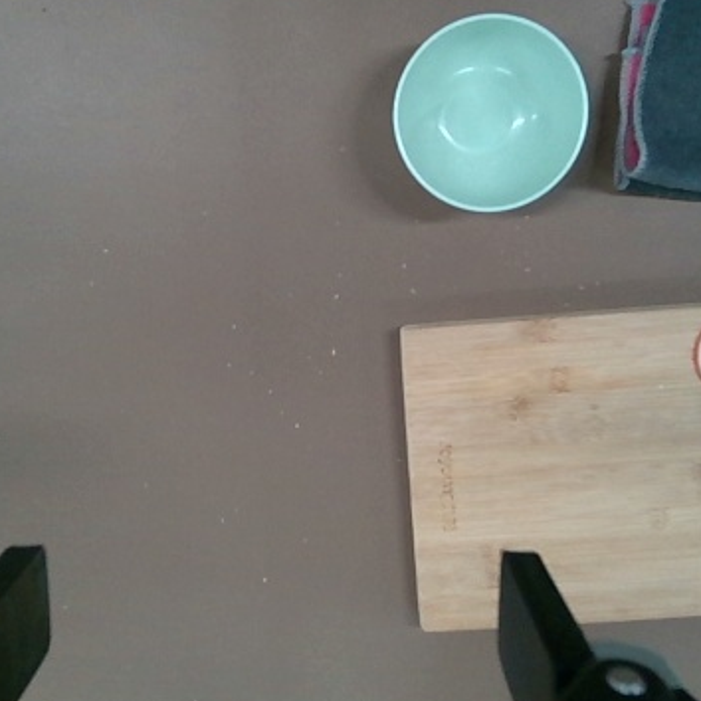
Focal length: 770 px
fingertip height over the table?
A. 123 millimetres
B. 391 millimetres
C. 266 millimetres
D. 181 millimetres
B. 391 millimetres
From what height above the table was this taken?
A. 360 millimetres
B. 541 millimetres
B. 541 millimetres
